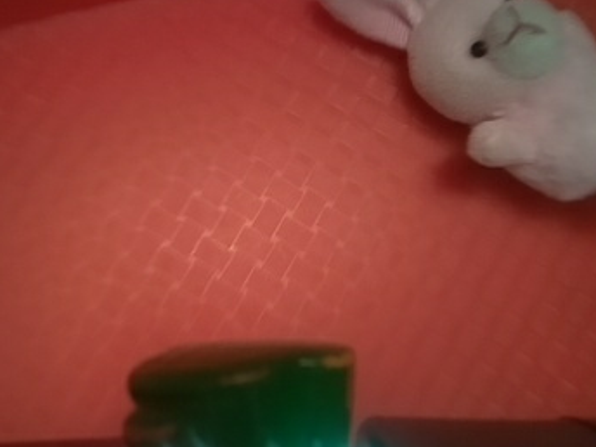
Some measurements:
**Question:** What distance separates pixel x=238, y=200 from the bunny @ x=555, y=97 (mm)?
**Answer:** 89

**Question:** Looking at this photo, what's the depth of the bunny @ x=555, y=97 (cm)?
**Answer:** 15

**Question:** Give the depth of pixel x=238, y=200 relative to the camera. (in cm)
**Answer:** 17

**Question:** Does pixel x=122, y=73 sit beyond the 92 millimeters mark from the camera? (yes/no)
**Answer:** yes

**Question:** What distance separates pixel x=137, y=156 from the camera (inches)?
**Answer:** 7

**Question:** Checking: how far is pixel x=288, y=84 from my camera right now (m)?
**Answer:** 0.18

